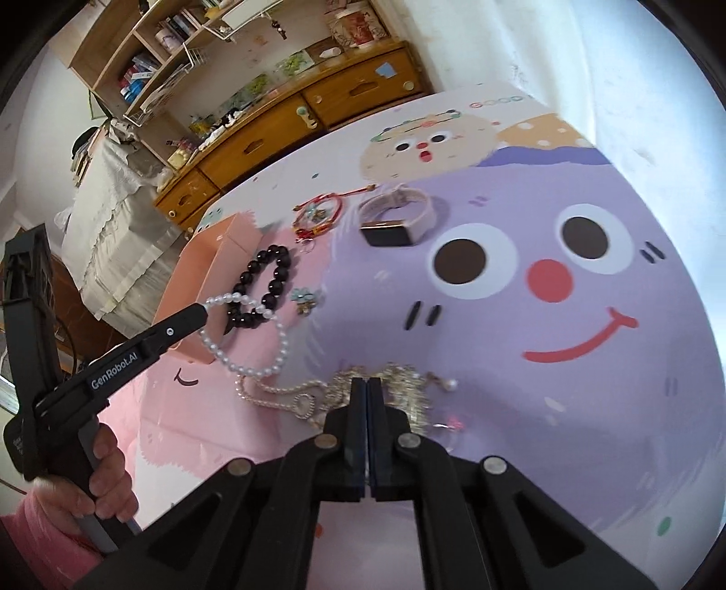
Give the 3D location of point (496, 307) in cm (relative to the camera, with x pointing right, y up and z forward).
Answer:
(8.4, 0.4, 16.3)

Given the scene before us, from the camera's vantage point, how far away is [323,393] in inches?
7.49

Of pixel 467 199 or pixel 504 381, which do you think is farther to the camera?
pixel 467 199

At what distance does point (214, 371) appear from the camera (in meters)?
0.26

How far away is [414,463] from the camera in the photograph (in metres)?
0.07

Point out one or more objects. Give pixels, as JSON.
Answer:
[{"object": "ring clasp", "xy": [305, 406]}]

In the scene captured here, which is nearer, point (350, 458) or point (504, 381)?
point (350, 458)

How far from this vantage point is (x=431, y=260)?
0.20m

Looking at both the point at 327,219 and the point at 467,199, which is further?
the point at 327,219

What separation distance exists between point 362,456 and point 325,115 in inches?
36.08

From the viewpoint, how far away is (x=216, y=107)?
99.3cm

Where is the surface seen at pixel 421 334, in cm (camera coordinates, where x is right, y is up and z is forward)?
(3.7, -1.4, 17.8)

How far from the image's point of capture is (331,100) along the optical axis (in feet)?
2.15

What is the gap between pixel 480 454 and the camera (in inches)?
5.05

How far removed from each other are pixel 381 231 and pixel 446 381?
122 mm

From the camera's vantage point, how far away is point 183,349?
23.7cm

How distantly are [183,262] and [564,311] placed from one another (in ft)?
1.47

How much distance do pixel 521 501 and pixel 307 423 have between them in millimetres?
160
